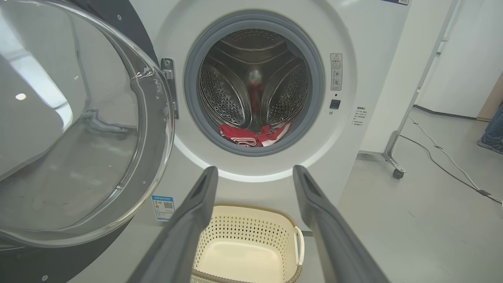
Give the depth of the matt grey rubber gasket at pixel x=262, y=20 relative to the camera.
It's 0.393 m away.

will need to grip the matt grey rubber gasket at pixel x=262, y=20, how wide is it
I'd estimate 0.330 m.

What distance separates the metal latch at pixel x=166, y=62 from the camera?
Maybe 0.435 m.

